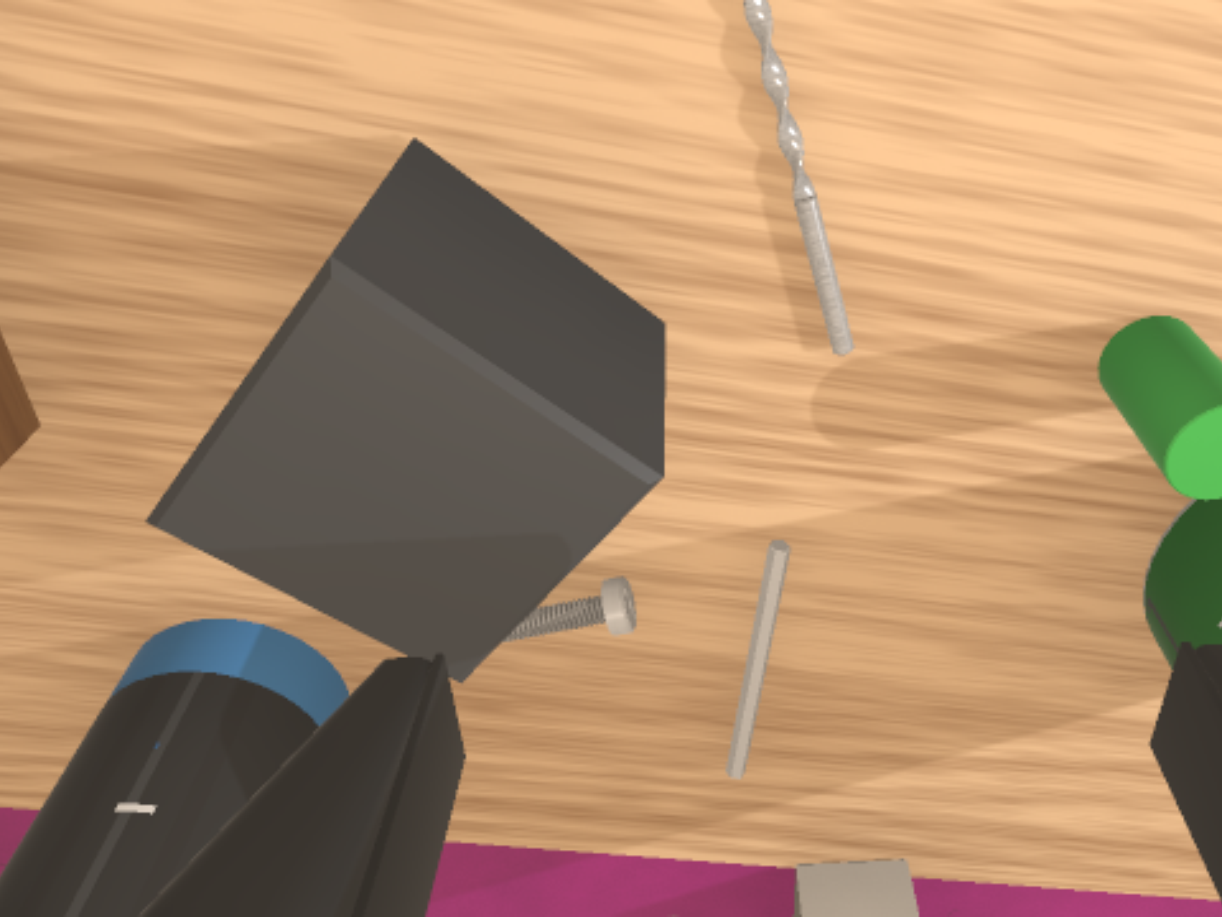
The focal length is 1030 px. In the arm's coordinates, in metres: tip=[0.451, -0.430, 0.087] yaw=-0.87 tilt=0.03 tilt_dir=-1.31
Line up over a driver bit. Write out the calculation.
Driver bit: at (757, 655)
Where the gripper would land: (760, 351)
Offset right in the image ≈ 0.000 m
Offset up in the image ≈ -0.071 m
Image right, in the arm's axes = (cos(yaw), sin(yaw)) = (cos(-0.87), sin(-0.87)) = (0.645, -0.764)
Image up, in the arm's axes = (-sin(yaw), cos(yaw)) = (0.764, 0.645)
Move = offset right × image right + offset up × image up = 0.000 × (0.645, -0.764) + (-0.071) × (0.764, 0.645) = (-0.054, -0.046) m
Goal = tip + move = (0.451, -0.430) + (-0.054, -0.046) = (0.397, -0.476) m
Length of the move = √((-0.054)² + (-0.046)²) = 0.071 m
Lined up before the move (within 0.02 m)? 0.071 ≥ 0.02, so no
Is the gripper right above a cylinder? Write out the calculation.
Cylinder: at (1187, 408)
Where the gripper would land: (760, 351)
Offset right in the image ≈ 0.065 m
Offset up in the image ≈ 0.003 m
Image right, in the arm's axes = (cos(yaw), sin(yaw)) = (cos(-0.87), sin(-0.87)) = (0.645, -0.764)
Image up, in the arm's axes = (-sin(yaw), cos(yaw)) = (0.764, 0.645)
Move = offset right × image right + offset up × image up = 0.065 × (0.645, -0.764) + 0.003 × (0.764, 0.645) = (0.044, -0.048) m
Goal = tip + move = (0.451, -0.430) + (0.044, -0.048) = (0.495, -0.478) m
Length of the move = √(0.044² + (-0.048)²) = 0.065 m
Lined up (within 0.02 m)? 0.065 ≥ 0.02, so no
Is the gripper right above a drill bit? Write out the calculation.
Drill bit: at (803, 182)
Where the gripper would land: (760, 351)
Offset right in the image ≈ 0.007 m
Offset up in the image ≈ 0.031 m
Image right, in the arm's axes = (cos(yaw), sin(yaw)) = (cos(-0.87), sin(-0.87)) = (0.645, -0.764)
Image up, in the arm's axes = (-sin(yaw), cos(yaw)) = (0.764, 0.645)
Move = offset right × image right + offset up × image up = 0.007 × (0.645, -0.764) + 0.031 × (0.764, 0.645) = (0.028, 0.015) m
Goal = tip + move = (0.451, -0.430) + (0.028, 0.015) = (0.479, -0.415) m
Length of the move = √(0.028² + 0.015²) = 0.032 m
Lined up (within 0.02 m)? 0.032 ≥ 0.02, so no
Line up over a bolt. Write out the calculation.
Bolt: at (584, 612)
Where the gripper would land: (760, 351)
Offset right in the image ≈ -0.035 m
Offset up in the image ≈ -0.053 m
Image right, in the arm's axes = (cos(yaw), sin(yaw)) = (cos(-0.87), sin(-0.87)) = (0.645, -0.764)
Image up, in the arm's axes = (-sin(yaw), cos(yaw)) = (0.764, 0.645)
Move = offset right × image right + offset up × image up = -0.035 × (0.645, -0.764) + (-0.053) × (0.764, 0.645) = (-0.063, -0.007) m
Goal = tip + move = (0.451, -0.430) + (-0.063, -0.007) = (0.388, -0.437) m
Length of the move = √((-0.063)² + (-0.007)²) = 0.063 m
Lined up before the move (within 0.02 m)? 0.063 ≥ 0.02, so no
